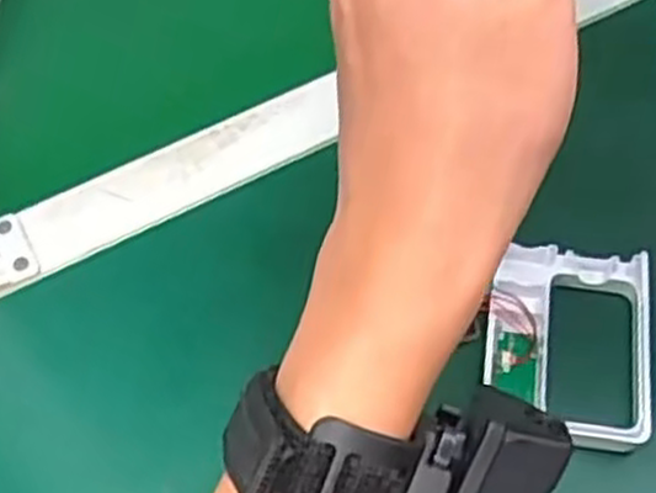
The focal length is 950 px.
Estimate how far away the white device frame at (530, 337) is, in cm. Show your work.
Opposite edges: (577, 253), (577, 448)
Real span ≈ 8.4 cm
Span in pixels = 448 − 253 = 195 px
Distance from the camera = focal length × real span ÷ span in pixels = 950 × 8.4 ÷ 195 = 40.9 cm
